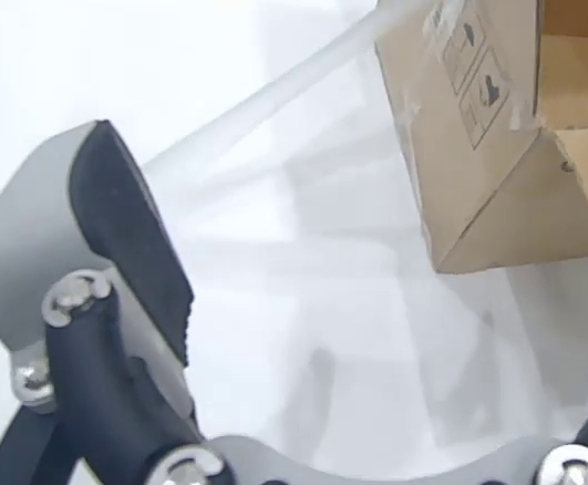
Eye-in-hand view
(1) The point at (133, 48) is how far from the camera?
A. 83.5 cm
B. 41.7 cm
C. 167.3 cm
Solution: B
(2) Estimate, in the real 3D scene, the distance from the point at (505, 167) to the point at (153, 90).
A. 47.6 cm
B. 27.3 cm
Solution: B
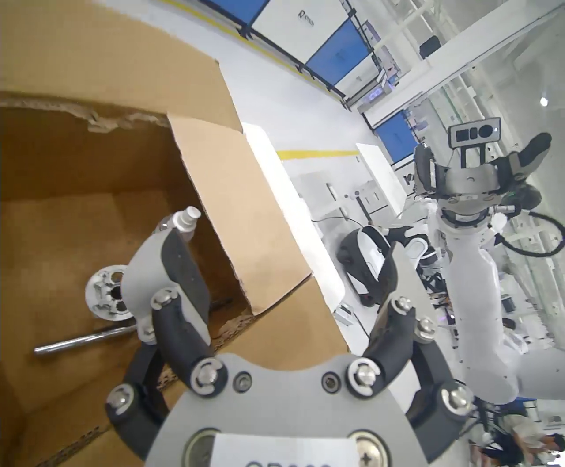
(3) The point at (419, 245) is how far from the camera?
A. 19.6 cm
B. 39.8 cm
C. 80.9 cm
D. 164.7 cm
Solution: D
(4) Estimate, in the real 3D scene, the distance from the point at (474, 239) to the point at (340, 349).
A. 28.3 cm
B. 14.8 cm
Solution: A
